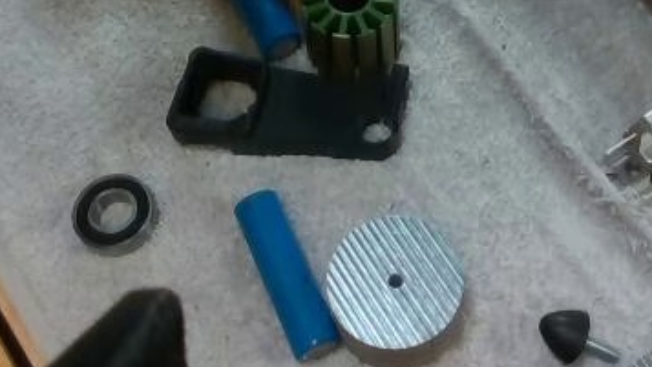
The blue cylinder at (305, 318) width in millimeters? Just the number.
17
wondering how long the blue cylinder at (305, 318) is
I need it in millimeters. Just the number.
67
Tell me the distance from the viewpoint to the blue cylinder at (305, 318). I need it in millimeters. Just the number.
402
